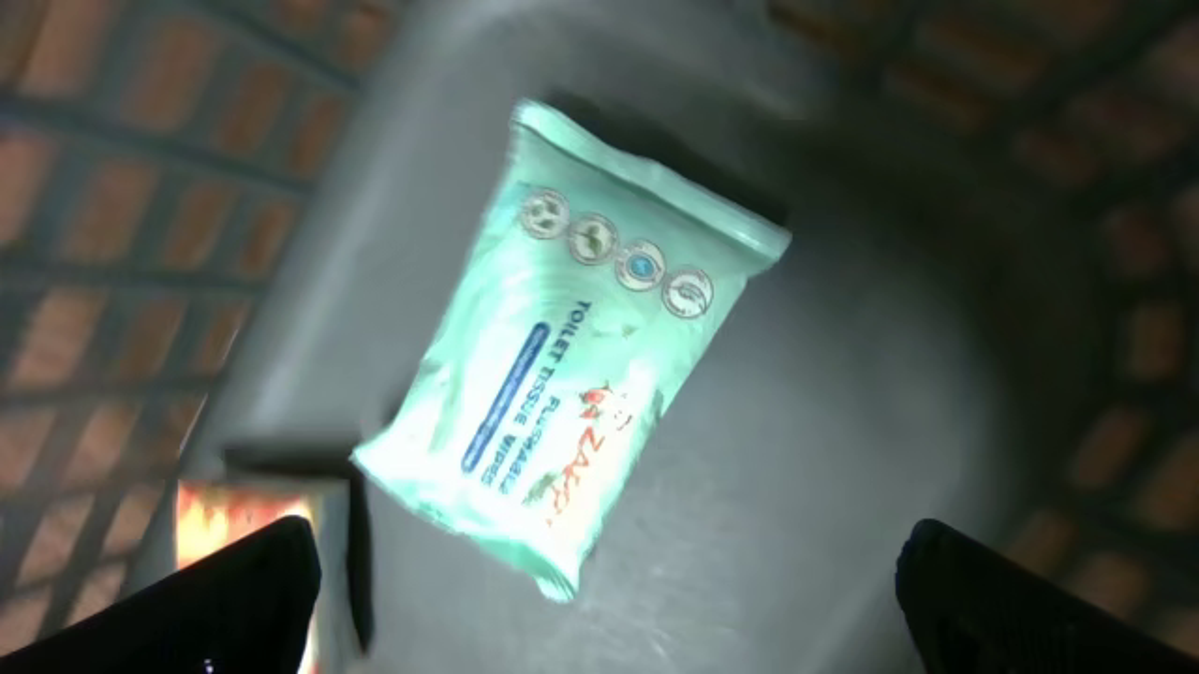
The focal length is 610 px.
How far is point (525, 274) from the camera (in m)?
0.185
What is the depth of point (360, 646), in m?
0.221
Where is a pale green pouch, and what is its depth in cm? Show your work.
Pixel: (613, 261)
Opposite edges: (463, 532), (658, 165)
Size in the image = √((658 - 463)² + (532 - 165)²) = 416 px
Physical size ≈ 12.7 cm
Distance = focal length · physical size / size in the image = 610 · 12.7 / 416 = 18.6 cm
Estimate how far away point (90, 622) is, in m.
0.065
